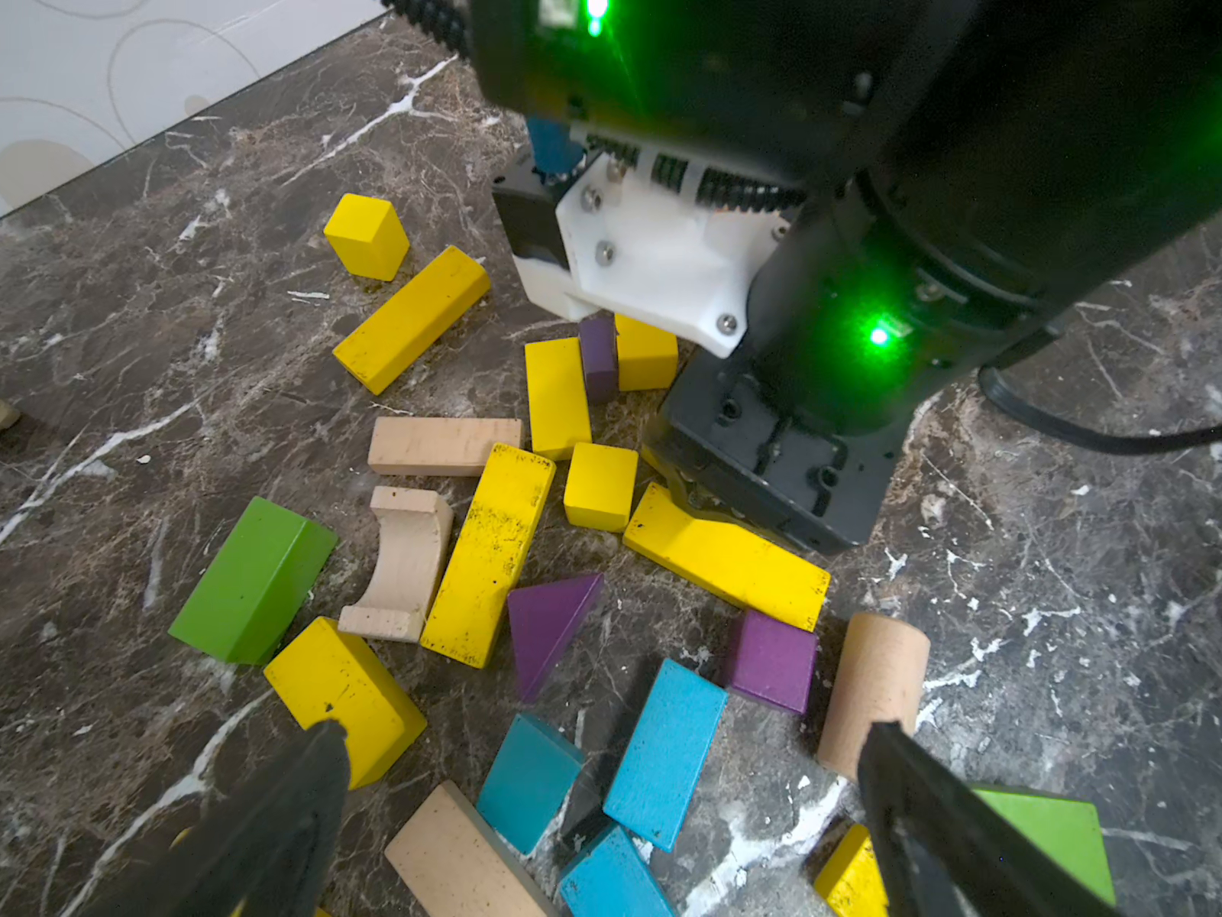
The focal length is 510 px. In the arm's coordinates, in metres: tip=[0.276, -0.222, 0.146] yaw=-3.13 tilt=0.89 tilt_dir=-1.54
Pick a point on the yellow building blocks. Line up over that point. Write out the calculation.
Yellow building blocks: pixel (486, 555)
Spot straight below the gripper: (611, 724)
Offset right in the picture ≈ -0.055 m
Offset up in the picture ≈ 0.063 m
Picture right, in the arm's axes = (cos(yaw), sin(yaw)) = (cos(-3.13), sin(-3.13)) = (-1.000, -0.012)
Picture up, in the arm's axes = (-sin(yaw), cos(yaw)) = (0.012, -1.000)
Move = offset right · picture right + offset up · picture up = -0.055 · (-1.000, -0.012) + 0.063 · (0.012, -1.000) = (0.056, -0.062) m
New position = tip + move = (0.276, -0.222) + (0.056, -0.062) = (0.332, -0.284) m
Distance to move = √(0.056² + (-0.062)²) = 0.084 m
Lined up to begin with (within 0.02 m)? 0.084 ≥ 0.02, so no
